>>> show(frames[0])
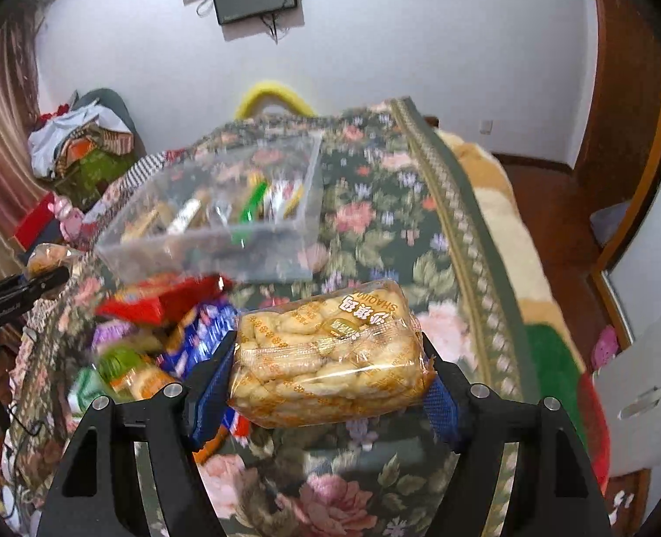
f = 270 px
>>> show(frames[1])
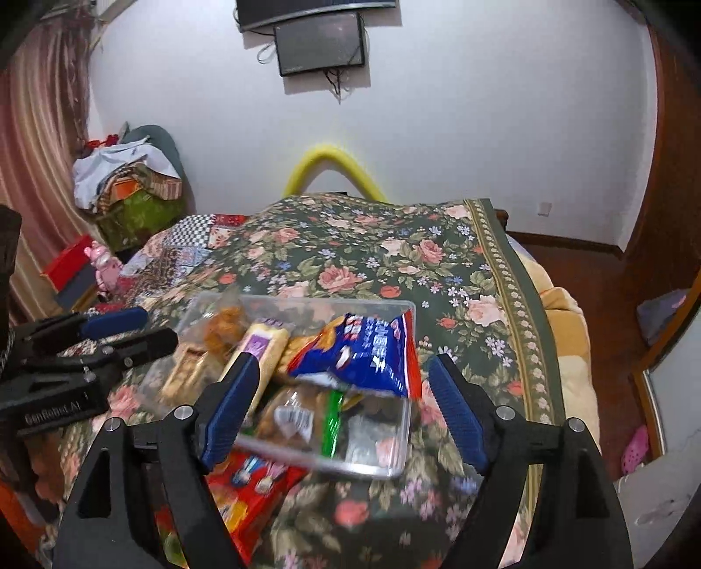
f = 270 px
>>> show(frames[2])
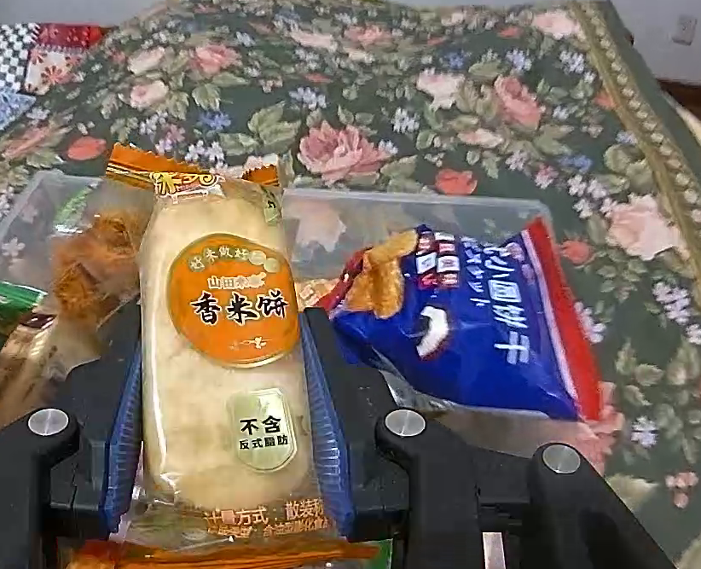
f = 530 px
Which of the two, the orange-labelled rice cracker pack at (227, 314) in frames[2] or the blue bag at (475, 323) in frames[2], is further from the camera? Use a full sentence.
Comparing the blue bag at (475, 323) in frames[2] and the orange-labelled rice cracker pack at (227, 314) in frames[2], the more distant object is the blue bag.
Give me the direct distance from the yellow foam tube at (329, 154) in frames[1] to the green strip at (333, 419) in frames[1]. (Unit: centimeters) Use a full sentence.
The segment joining the yellow foam tube at (329, 154) in frames[1] and the green strip at (333, 419) in frames[1] has a length of 130.1 centimetres.
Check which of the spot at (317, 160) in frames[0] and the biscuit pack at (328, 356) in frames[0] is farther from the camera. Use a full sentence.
Comparing how far the spot at (317, 160) in frames[0] and the biscuit pack at (328, 356) in frames[0] are from the camera, the farther is the spot at (317, 160) in frames[0].
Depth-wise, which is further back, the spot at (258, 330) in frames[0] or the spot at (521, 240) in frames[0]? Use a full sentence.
Of the two, the spot at (258, 330) in frames[0] and the spot at (521, 240) in frames[0], the farther is the spot at (521, 240) in frames[0].
